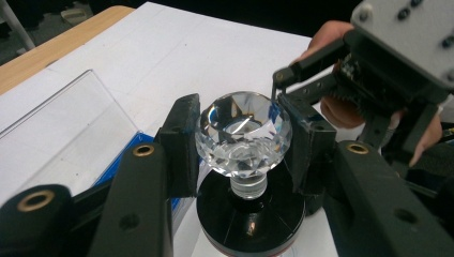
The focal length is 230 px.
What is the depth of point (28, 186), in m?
0.233
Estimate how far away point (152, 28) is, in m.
0.455
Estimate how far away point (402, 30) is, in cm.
10.4
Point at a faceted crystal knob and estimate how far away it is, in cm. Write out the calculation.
Position in the image: (243, 127)
Edges: (200, 117), (279, 161)
Apparent size = sqrt((279 - 200)^2 + (161 - 117)^2) = 90 px
True size ≈ 3.7 cm
Distance from the camera = focal length * true size / apparent size = 230 * 3.7 / 90 = 9.5 cm
